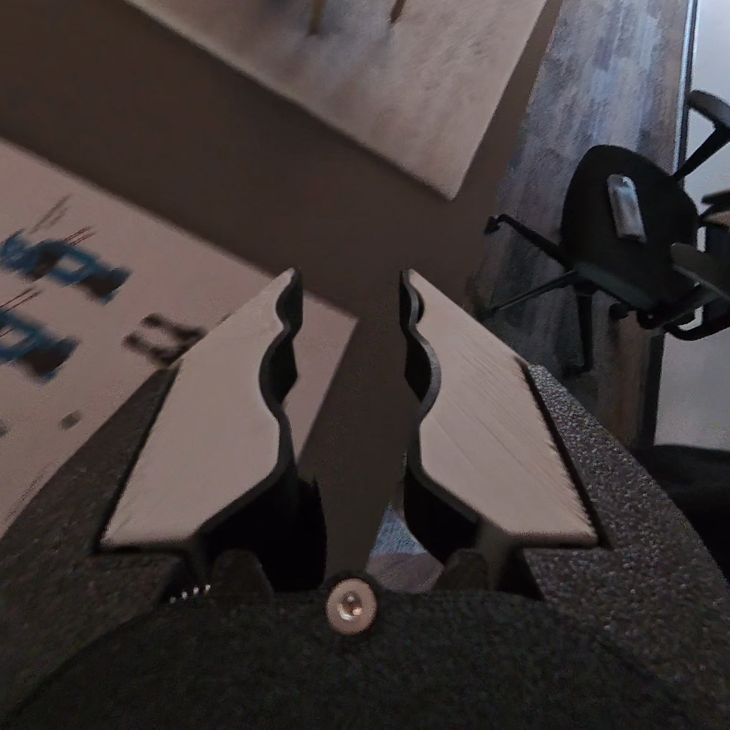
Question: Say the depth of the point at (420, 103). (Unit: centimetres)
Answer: approximately 29.2 cm

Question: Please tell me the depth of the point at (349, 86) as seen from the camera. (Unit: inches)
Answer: approximately 10.9 in

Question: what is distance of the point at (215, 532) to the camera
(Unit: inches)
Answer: approximately 2.6 in

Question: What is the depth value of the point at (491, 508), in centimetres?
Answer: approximately 7.0 cm

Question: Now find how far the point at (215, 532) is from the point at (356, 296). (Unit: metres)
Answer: approximately 0.190 m

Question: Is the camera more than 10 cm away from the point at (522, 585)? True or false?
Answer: false

